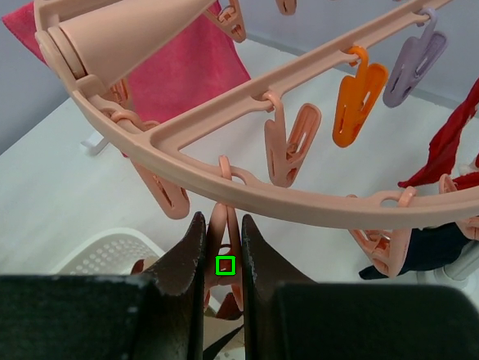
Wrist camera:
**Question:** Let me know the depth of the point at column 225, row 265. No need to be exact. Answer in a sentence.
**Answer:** From the viewpoint of this photo, the point at column 225, row 265 is 13 cm away.

